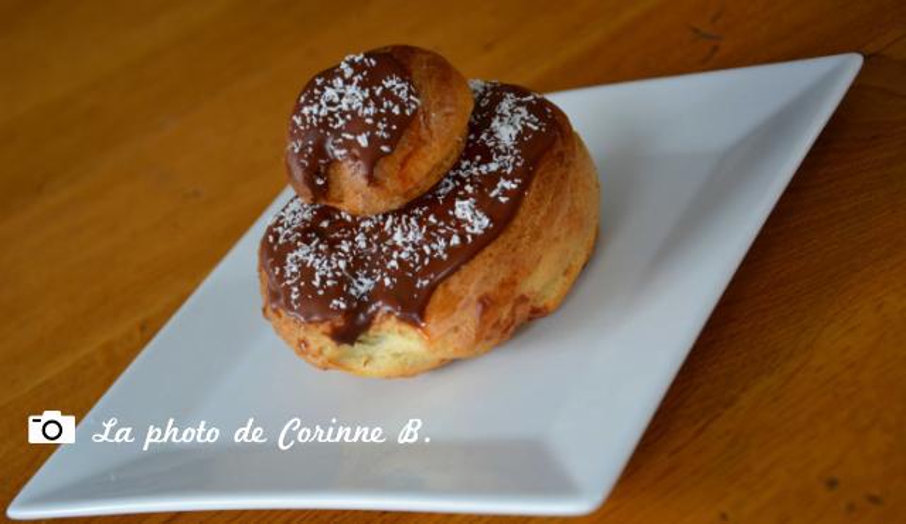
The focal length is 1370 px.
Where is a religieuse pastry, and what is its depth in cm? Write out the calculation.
Position in the image: (423, 214)
Edges: (271, 322), (565, 115)
Size in the image = √((565 − 271)² + (322 − 115)²) = 360 px
Actual size ≈ 8.4 cm
Distance = focal length × actual size ÷ size in the image = 1370 × 8.4 ÷ 360 = 32.0 cm
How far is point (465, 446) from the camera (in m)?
0.314
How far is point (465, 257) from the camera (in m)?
0.314
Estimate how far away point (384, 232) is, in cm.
32.4
